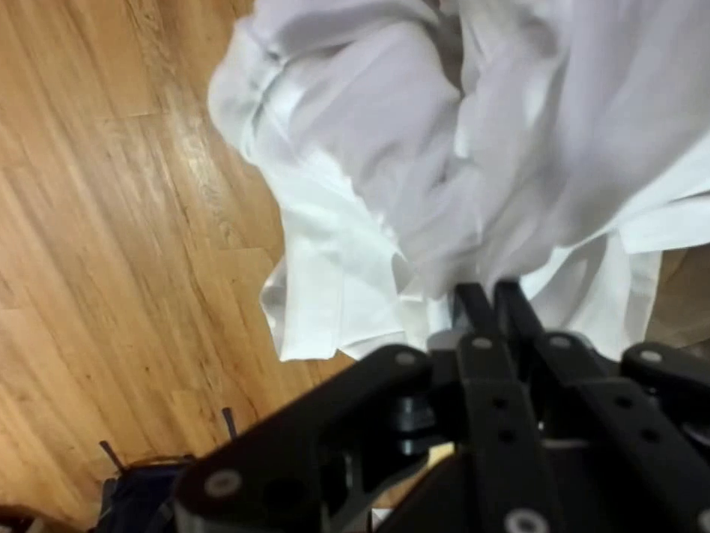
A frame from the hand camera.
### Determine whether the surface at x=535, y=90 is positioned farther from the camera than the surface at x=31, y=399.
no

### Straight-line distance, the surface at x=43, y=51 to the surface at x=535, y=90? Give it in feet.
approx. 4.1 feet

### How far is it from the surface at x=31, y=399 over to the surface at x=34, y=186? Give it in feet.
approx. 2.5 feet

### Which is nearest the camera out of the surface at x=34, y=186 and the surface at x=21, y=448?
the surface at x=34, y=186

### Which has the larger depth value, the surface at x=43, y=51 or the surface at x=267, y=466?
the surface at x=43, y=51

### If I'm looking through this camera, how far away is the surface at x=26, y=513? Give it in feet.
approx. 6.8 feet

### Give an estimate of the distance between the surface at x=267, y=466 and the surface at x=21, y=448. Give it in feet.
approx. 7.0 feet

